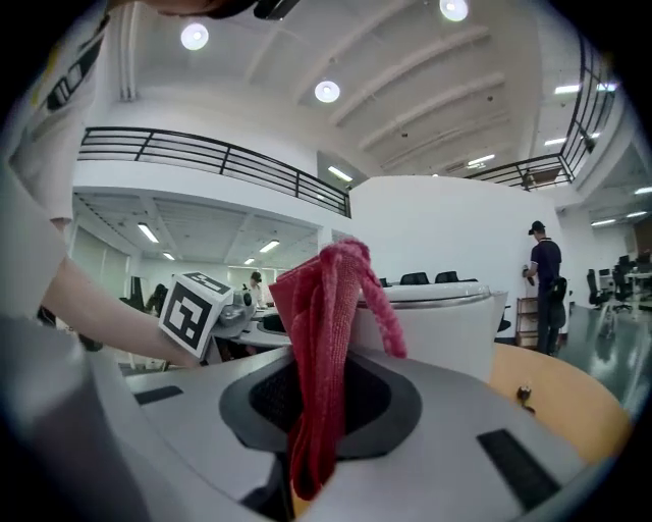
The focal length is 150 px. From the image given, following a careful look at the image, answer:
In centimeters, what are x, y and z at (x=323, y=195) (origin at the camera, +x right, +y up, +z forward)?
(1.1, 182.0, 359.6)

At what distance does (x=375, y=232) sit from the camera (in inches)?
129.63

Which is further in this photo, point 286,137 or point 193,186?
point 286,137

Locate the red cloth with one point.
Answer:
[324, 306]

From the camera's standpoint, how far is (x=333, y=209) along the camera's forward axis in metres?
3.933

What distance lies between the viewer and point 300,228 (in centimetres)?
382.5

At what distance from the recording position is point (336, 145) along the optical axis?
4184mm

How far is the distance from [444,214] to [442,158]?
210.54 inches

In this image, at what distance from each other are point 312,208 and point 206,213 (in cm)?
222.2

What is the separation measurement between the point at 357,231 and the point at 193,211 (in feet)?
12.050

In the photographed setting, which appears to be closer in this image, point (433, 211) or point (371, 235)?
point (433, 211)

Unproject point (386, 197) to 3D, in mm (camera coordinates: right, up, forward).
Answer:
(1402, 1583, 3091)

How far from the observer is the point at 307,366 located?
8.7cm

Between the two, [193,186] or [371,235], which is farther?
[371,235]

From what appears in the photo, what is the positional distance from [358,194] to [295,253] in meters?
3.279

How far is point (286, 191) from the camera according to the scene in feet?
9.781

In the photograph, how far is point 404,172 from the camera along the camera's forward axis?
5970 millimetres

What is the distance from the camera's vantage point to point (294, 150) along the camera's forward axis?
3280mm
